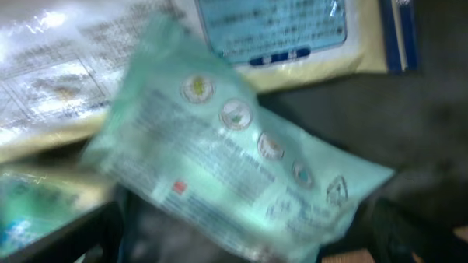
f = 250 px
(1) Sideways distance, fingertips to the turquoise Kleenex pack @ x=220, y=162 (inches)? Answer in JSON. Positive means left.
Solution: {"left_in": 0.5}
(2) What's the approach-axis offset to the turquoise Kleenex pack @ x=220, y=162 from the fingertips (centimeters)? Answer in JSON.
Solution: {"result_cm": 2.0}
